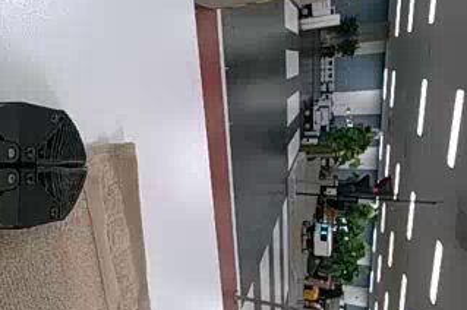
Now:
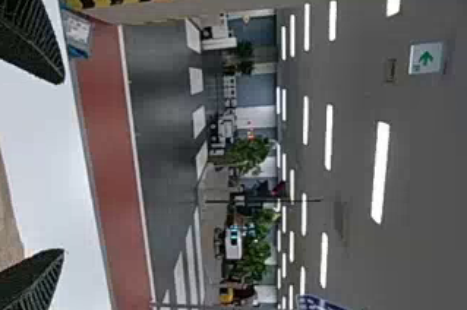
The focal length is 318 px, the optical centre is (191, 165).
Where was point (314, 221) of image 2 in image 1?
[424, 225]
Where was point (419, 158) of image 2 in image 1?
out of view
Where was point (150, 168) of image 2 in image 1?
[241, 158]
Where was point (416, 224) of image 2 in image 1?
out of view
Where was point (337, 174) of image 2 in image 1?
[463, 174]
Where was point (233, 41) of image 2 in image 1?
[336, 18]
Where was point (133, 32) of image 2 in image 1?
[232, 16]
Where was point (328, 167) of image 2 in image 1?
[451, 164]
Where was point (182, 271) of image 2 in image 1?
[267, 265]
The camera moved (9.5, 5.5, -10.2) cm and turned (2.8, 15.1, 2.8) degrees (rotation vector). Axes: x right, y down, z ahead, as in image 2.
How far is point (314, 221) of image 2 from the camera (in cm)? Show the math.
Same point in image 1: (424, 225)
Lens distortion: small
With the camera's turn undone = (424, 225) rotated by (-2.8, -15.1, -2.8) degrees = (318, 224)
Disparity in x = 318 − 314 = 4 px, too small to triangulate
Estimated depth ≈ 785.3 cm
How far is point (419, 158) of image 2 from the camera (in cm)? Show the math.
Same point in image 1: out of view, so can't triangulate
Estimated depth ≈ 299.6 cm
